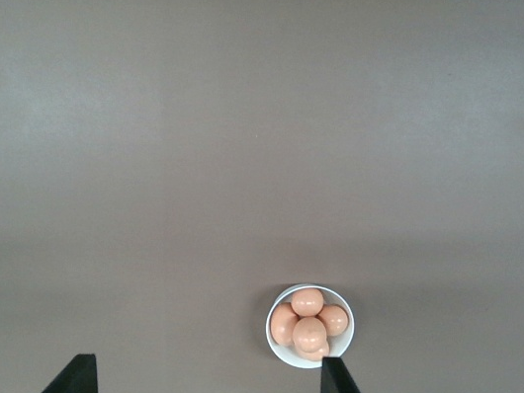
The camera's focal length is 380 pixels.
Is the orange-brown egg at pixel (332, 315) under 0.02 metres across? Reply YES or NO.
NO
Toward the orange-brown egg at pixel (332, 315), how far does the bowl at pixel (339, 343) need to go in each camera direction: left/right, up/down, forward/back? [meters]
Left: 0.012 metres, up: 0.040 metres, back: 0.010 metres
